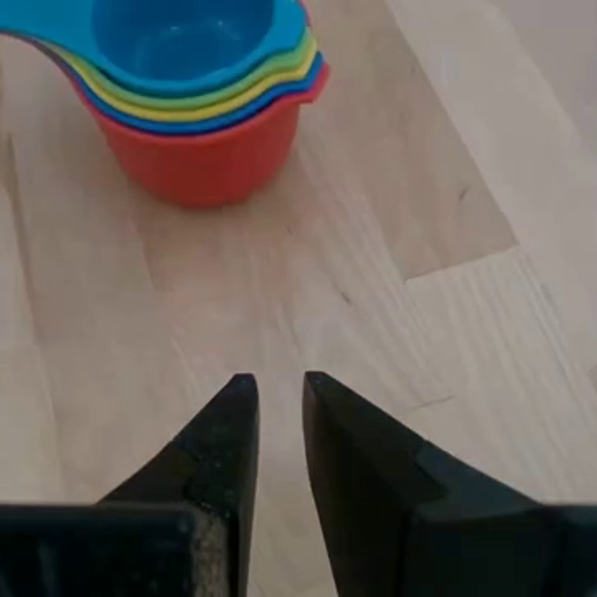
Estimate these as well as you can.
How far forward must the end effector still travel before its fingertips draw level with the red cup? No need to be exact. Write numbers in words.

ten centimetres

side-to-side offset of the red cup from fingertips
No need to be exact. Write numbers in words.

left two centimetres

